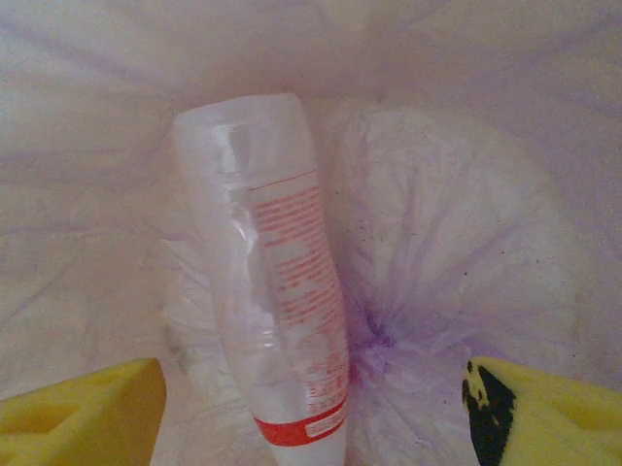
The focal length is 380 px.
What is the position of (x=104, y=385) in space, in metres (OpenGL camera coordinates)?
(-0.041, -0.031, -0.076)

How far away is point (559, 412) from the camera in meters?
0.065

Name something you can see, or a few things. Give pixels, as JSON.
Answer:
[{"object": "clear plastic bottle", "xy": [282, 291]}, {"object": "crumpled translucent pink bag", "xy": [457, 243]}]

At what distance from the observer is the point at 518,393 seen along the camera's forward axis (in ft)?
0.233

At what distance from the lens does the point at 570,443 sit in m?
0.057

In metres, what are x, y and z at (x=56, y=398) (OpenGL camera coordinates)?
(-0.047, -0.031, -0.071)

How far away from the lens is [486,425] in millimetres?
83

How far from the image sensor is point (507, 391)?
74 millimetres

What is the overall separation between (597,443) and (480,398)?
3.0 cm

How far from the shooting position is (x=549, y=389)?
7.2cm

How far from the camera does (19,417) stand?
2.68 inches

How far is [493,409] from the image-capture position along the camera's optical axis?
3.13 inches

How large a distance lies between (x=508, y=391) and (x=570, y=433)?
0.015 metres
